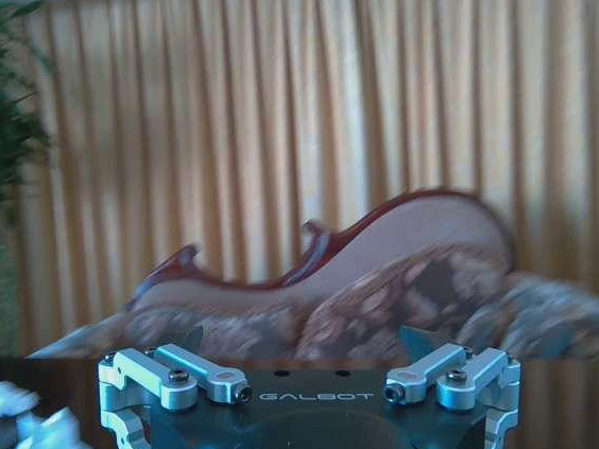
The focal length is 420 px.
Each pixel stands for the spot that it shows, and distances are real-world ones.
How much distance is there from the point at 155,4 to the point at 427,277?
214.1 centimetres

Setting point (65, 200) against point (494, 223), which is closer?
point (494, 223)

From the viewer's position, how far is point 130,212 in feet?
8.110

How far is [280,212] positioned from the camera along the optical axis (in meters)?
2.356

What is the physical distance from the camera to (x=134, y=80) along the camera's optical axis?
242.1 cm

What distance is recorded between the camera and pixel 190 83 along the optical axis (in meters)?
2.384

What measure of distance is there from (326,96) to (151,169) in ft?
3.615

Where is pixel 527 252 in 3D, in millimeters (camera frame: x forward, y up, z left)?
(2229, -147, -1203)

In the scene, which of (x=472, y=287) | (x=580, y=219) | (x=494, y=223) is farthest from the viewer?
(x=580, y=219)

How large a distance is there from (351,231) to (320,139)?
0.709 metres

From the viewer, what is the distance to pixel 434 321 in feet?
4.694

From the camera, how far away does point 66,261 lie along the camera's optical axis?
252.9cm

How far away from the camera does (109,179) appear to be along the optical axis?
8.115ft

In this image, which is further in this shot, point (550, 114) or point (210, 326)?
point (550, 114)

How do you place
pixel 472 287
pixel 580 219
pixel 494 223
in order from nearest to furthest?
pixel 472 287, pixel 494 223, pixel 580 219

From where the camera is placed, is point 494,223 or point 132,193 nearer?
point 494,223

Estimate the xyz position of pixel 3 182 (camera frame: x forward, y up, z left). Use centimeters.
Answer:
(186.9, 19.9, 137.8)

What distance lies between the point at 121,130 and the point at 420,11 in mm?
1801

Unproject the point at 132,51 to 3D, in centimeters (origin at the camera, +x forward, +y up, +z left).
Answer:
(241.3, 101.7, 98.0)

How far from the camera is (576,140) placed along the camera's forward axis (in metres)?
2.173

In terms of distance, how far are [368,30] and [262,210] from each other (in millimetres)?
1127

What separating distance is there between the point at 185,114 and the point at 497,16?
1.747 meters

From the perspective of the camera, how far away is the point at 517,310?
4.243ft
